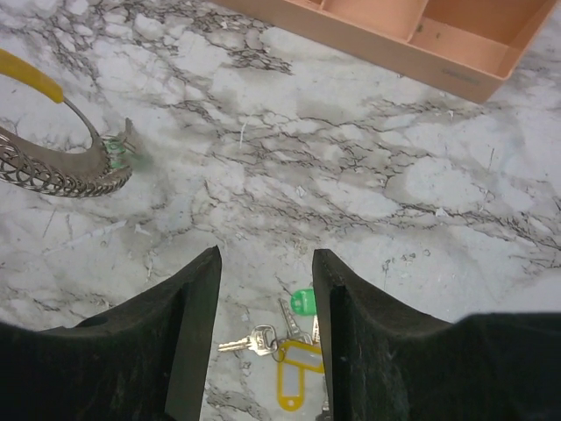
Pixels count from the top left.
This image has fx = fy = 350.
Question: How far is it from the fingertips to the green key in m? Roughly is fine. Number only.
Answer: 0.16

Question: How far must the fingertips go to be at the peach desk organizer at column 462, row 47 in m? Roughly is fine. Number only.
Answer: 0.29

